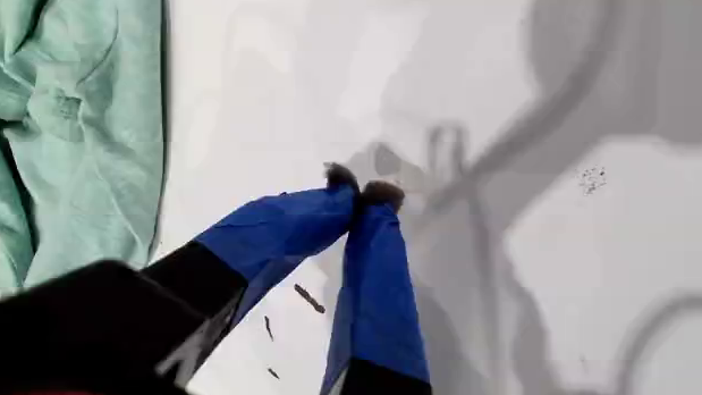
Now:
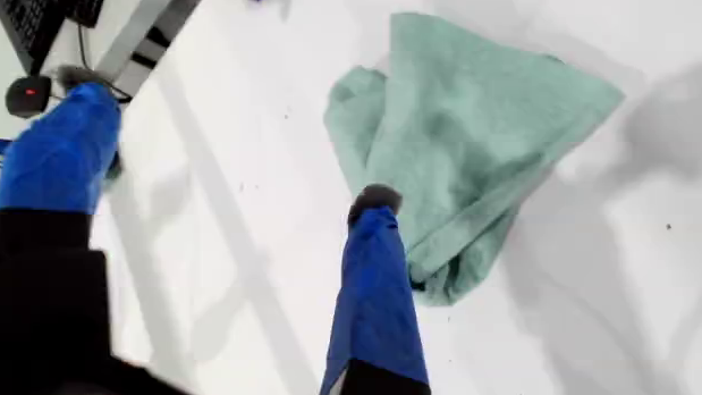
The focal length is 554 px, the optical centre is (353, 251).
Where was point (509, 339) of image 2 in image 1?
[188, 203]
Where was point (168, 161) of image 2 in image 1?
out of view
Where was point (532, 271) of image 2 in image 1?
[175, 99]
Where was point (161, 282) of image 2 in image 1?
out of view
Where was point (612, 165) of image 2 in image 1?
out of view
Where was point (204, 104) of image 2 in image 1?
out of view
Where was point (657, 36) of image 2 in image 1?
out of view
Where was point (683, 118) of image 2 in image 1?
out of view
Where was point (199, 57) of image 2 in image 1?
out of view
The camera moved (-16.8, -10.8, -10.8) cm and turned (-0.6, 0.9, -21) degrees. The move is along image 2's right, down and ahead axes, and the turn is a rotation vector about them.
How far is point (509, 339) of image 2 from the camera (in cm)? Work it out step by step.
In image 1: (188, 203)
Lens distortion: small
Without the rotation = (188, 203) rotated by (0.6, -0.9, 21) degrees = (208, 139)
Disparity in x = 208 - 509 = -301 px
Pixels from centre = 208 - 353 = -145 px
Depth = (focal length · move right - pixels from centre · move ahead) / disparity = (554 · (-16.8) - (-145) · (-10.8)) / (-301) = (-9307.2 - 1566) / (-301) = -10873.2 / (-301) = 36.1 cm
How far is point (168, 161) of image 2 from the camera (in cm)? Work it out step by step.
In image 1: out of view, so can't triangulate
Estimated depth ≈ 64.3 cm
